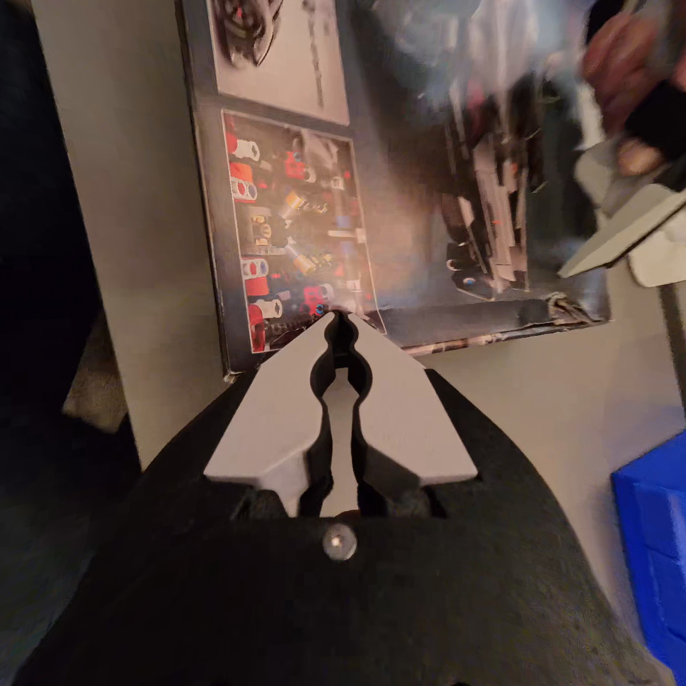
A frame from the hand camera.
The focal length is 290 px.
Prompt: Tell me the distance from the camera to the surface at column 283, row 207.
(1) 0.075 meters (2) 0.203 meters (3) 0.124 meters
Response: (3) 0.124 meters

Prompt: So which is further, the surface at column 293, row 128 or the surface at column 318, row 412?
(1) the surface at column 293, row 128 (2) the surface at column 318, row 412
Response: (1) the surface at column 293, row 128

Prompt: Which is farther from the spot the photo was taken from, the surface at column 524, row 469 or the surface at column 177, row 680?
(1) the surface at column 524, row 469 (2) the surface at column 177, row 680
Response: (1) the surface at column 524, row 469

Prompt: Which is at a greater distance from the camera, the surface at column 94, row 526 or the surface at column 243, row 119?
(1) the surface at column 94, row 526 (2) the surface at column 243, row 119
Response: (1) the surface at column 94, row 526

Prompt: What is the true 3D distance from the surface at column 94, row 526 to the surface at column 177, row 680?
(1) 0.266 meters (2) 0.419 meters (3) 0.169 meters
Response: (1) 0.266 meters

Prompt: Judging from the image, how far is the surface at column 524, row 469 from the surface at column 318, row 412?
(1) 0.051 meters (2) 0.072 meters
Response: (1) 0.051 meters

